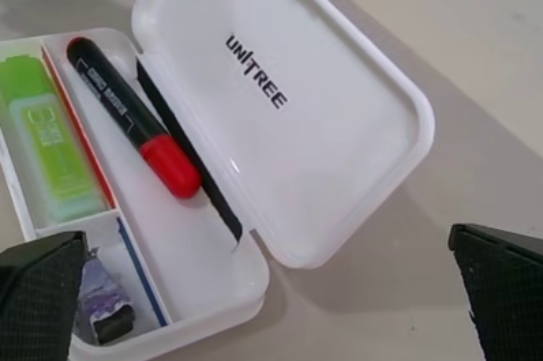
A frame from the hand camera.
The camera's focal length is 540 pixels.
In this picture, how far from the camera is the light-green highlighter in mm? About 266mm.
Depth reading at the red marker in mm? The camera is 278mm from the red marker.
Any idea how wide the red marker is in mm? It measures about 18mm.
